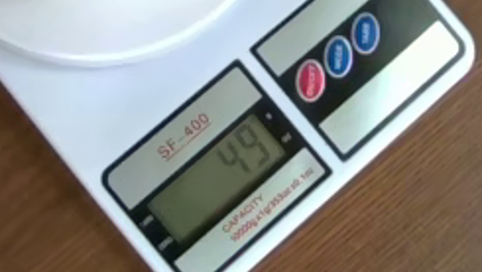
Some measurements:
> How wide is the display at x=205, y=190 where the fingers would close on it? In inches, please.
0.8 in
> How long is the display at x=205, y=190 please? In inches, please.
2.0 in
> How far back from the lens is the white scale at x=219, y=68? In inches, please.
9.5 in
